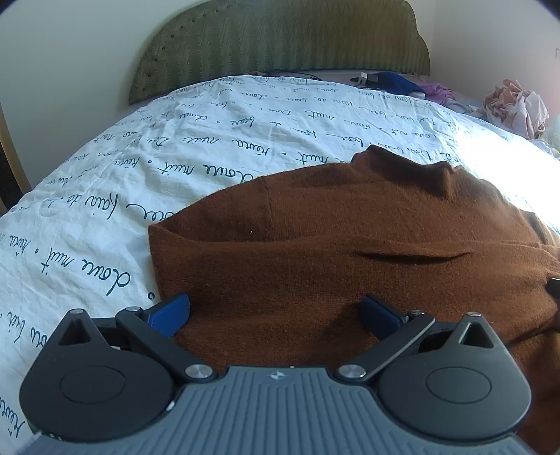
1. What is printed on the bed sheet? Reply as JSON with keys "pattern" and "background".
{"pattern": "dark script-like writing", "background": "white"}
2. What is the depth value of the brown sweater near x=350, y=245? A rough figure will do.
17 cm
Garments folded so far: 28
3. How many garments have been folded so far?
28 garments
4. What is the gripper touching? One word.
Fabric
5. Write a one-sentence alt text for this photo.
A robot gripper reaches toward a folded garment lying on a bed.
